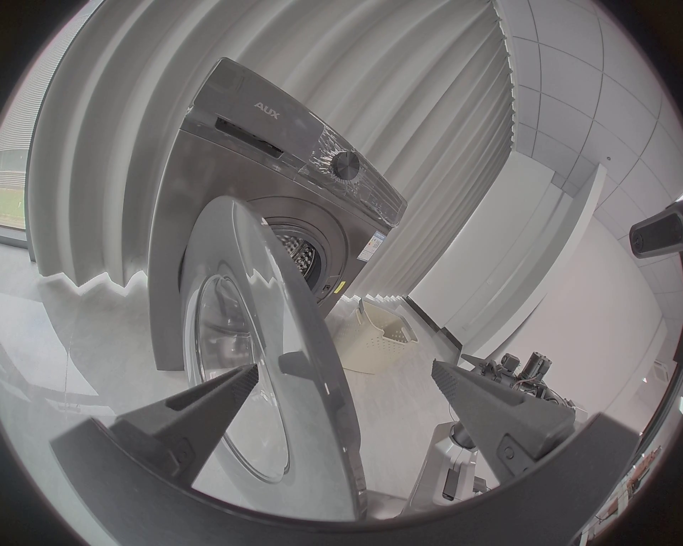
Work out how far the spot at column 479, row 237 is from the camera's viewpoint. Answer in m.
Maybe 2.189 m.
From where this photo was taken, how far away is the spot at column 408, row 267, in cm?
Around 199.9 cm.
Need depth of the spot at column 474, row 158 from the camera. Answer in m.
1.305 m, roughly.
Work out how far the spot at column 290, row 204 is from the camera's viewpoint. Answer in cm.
The camera is 35.3 cm from the spot at column 290, row 204.
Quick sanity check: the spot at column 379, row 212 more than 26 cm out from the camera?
yes
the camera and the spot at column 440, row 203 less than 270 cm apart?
yes
